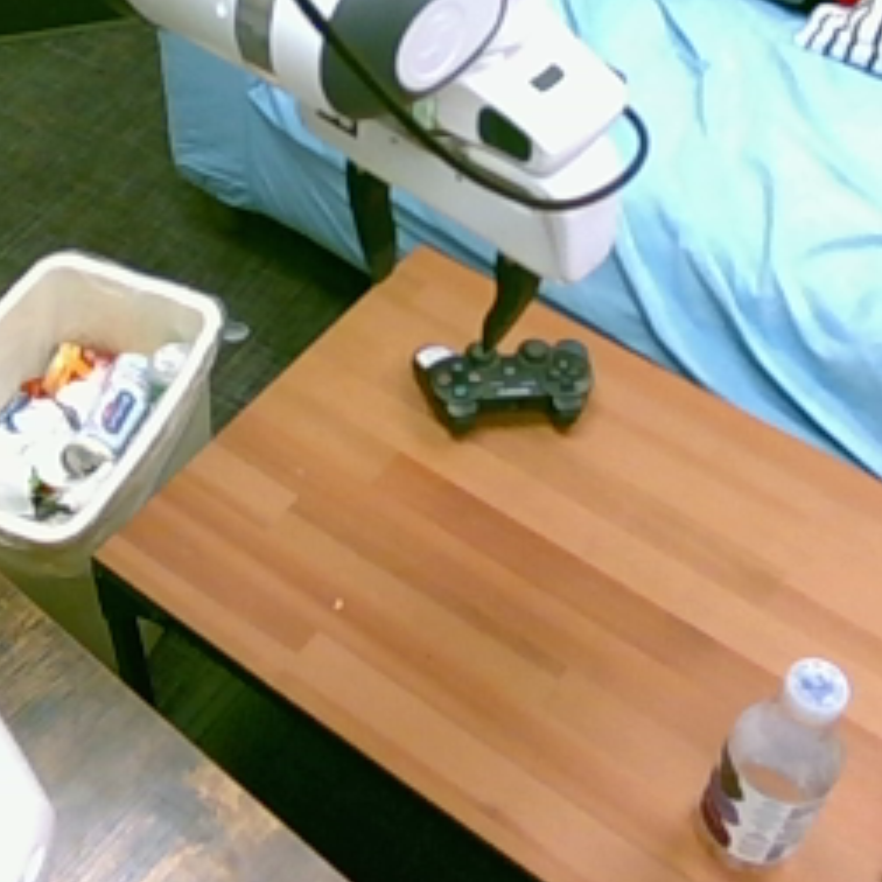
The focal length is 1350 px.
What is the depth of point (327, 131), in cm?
77.9
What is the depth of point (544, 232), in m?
0.690
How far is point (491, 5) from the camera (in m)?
0.576
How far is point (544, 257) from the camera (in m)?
0.700
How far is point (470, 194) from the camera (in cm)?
71.6
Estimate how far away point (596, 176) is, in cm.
66.6
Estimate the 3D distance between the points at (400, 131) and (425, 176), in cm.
2.8
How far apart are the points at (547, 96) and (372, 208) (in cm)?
17.6
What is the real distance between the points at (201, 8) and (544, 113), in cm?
17.3
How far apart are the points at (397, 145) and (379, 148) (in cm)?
1.6
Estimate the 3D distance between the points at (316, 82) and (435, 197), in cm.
19.3
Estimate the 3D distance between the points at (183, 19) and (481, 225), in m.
0.212
